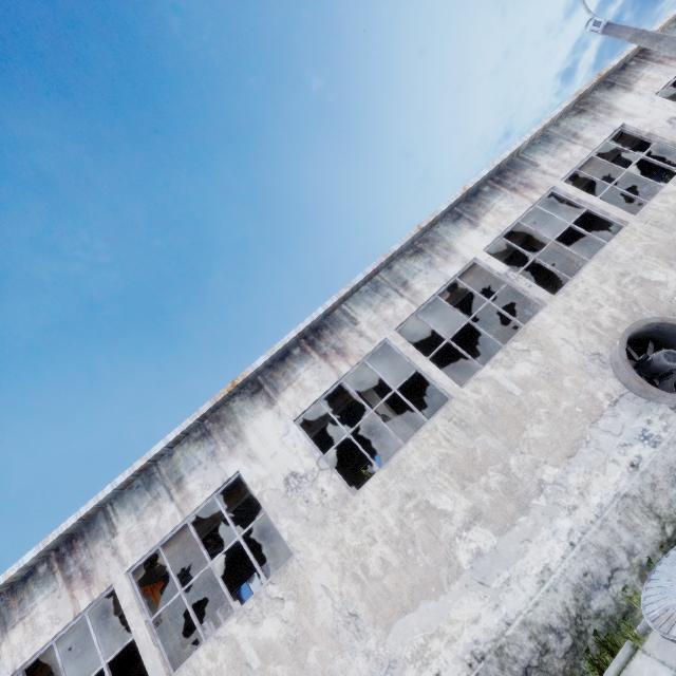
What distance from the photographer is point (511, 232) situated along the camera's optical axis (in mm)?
16391

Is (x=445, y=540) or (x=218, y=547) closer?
(x=445, y=540)

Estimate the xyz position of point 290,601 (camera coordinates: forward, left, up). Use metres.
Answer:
(7.93, 1.10, -6.19)

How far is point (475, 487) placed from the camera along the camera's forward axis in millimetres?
8320

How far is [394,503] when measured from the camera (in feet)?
27.7

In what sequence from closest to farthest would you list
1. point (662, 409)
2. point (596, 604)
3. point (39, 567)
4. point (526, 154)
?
point (596, 604) < point (662, 409) < point (39, 567) < point (526, 154)

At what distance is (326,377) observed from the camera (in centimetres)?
1016

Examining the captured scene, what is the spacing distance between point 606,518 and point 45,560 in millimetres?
14275

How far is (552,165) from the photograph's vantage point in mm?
12234

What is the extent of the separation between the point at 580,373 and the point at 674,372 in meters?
1.97

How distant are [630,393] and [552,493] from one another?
3358 mm

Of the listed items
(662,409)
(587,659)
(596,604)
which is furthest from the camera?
(662,409)

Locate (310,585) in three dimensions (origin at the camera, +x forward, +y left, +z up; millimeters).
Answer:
(8008, 663, -5868)

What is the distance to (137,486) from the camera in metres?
9.68

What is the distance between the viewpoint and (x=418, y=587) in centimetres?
766

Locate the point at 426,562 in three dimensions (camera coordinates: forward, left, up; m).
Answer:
(7.84, -2.04, -5.20)

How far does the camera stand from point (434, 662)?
7082 mm

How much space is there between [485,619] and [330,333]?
7.90 meters

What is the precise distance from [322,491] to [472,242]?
9.12m

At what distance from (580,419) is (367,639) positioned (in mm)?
7237

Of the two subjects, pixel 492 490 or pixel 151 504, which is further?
pixel 151 504

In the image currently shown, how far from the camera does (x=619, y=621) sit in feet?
22.6

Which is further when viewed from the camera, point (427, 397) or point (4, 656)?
point (427, 397)
